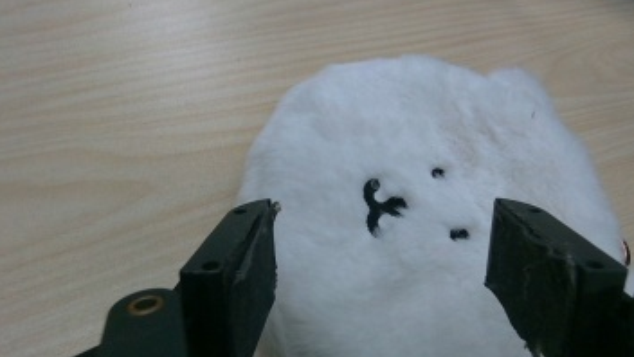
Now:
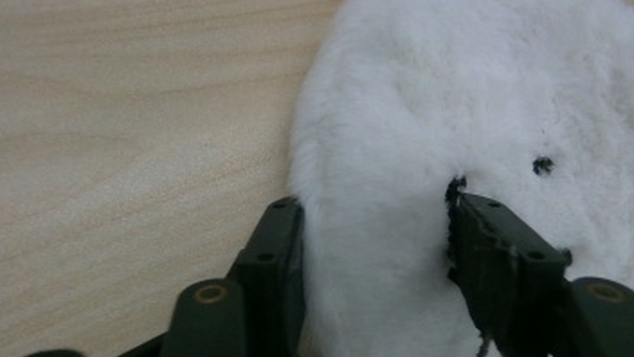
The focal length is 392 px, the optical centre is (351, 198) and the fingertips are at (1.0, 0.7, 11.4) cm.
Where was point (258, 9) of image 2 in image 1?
[239, 107]
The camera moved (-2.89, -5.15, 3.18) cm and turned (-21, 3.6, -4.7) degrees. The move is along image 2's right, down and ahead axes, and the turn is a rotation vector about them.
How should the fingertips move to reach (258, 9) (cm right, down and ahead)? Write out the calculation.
Match in image 1: (239, 107)
Lens distortion: small
With the camera's turn undone = (239, 107) rotated by (21, -3.6, 4.7) degrees = (204, -84)
Disparity in y = -84 - 9 = -93 px
Pixels from centre = -84 - 198 = -282 px
Depth = (focal length * move down - pixels from centre * move ahead) / disparity = (392 * (-5.15) - (-282) * 3.18) / (-93) = (-2018.8 - (-896.76)) / (-93) = -1122.04 / (-93) = 12.1 cm
Right of the camera = (x - centre x) * depth / focal length = (258 - 351) * 12.1 / 392 = -2.9 cm
Down from the camera = (y - centre y) * depth / focal length = (9 - 198) * 12.1 / 392 = -5.8 cm
From the fingertips = (right, down, depth) - fingertips = (-2.9, -5.8, 12.1) - (1.0, 0.7, 11.4) = (-3.9, -6.5, 0.7) cm
Would the fingertips close on that exact spot? no
